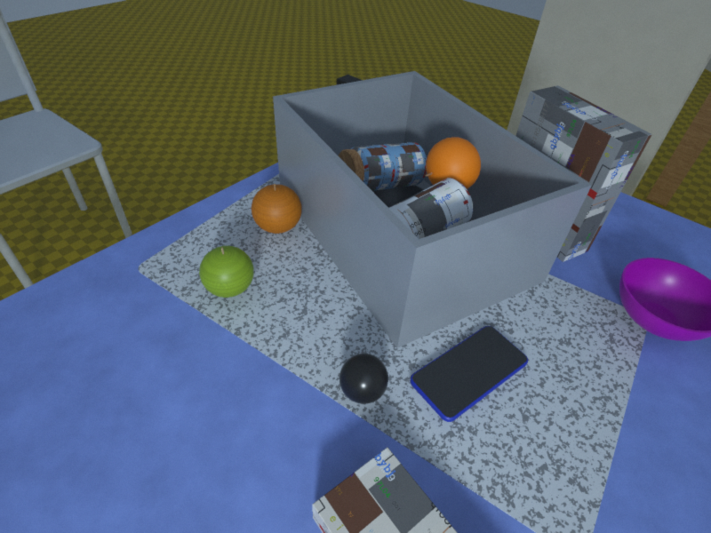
Comparing the spot at (x=349, y=77) with the jar near (x=387, y=164), the nearer to the camera is the jar near (x=387, y=164).
The phone near (x=467, y=372) is at a depth of 54.5 cm.
Between the bowl near (x=667, y=298) and the ball near (x=363, y=378), the one lying at greater depth is the bowl.
The distance from the camera to the spot at (x=265, y=135) exceeds that to the spot at (x=462, y=188) by 199.2 cm.
The camera is separated from the spot at (x=349, y=76) by 230.2 cm.
